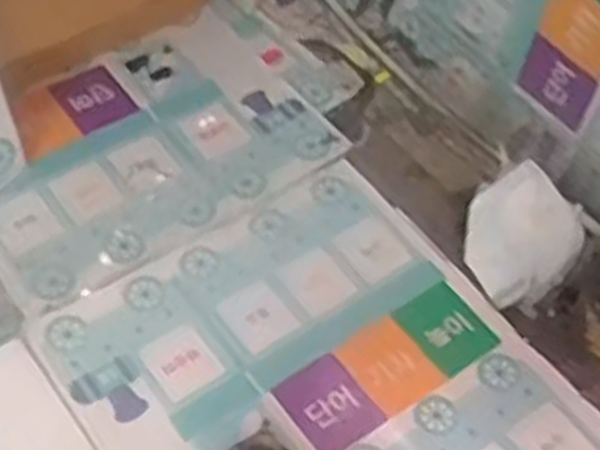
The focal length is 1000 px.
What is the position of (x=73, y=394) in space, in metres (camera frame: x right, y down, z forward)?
(-0.206, 0.153, 0.894)

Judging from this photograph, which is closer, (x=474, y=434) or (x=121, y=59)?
(x=474, y=434)

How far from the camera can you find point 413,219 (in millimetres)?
1060

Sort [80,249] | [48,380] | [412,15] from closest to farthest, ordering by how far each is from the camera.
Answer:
[48,380]
[80,249]
[412,15]

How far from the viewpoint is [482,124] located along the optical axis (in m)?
1.131

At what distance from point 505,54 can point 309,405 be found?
0.438 m

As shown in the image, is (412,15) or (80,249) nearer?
(80,249)

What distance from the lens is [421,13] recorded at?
1140 millimetres

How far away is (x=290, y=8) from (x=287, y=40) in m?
0.061

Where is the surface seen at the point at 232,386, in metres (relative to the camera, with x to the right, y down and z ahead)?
(-0.063, 0.150, 0.919)

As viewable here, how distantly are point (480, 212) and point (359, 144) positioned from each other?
6.66 inches

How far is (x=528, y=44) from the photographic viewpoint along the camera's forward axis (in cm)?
103.9

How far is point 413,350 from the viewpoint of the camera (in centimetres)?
96.2

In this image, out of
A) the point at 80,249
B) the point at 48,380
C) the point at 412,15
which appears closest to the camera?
the point at 48,380

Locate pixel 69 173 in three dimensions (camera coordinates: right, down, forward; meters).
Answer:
(-0.244, -0.055, 1.052)

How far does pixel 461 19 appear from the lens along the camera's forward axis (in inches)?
43.32

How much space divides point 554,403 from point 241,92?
48.9cm

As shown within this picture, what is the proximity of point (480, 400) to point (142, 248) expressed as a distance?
365 millimetres

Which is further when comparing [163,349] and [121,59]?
[121,59]

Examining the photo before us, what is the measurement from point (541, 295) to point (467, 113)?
242 mm

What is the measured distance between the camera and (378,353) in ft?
3.137

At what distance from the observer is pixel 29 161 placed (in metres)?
1.054

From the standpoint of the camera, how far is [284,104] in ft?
3.725
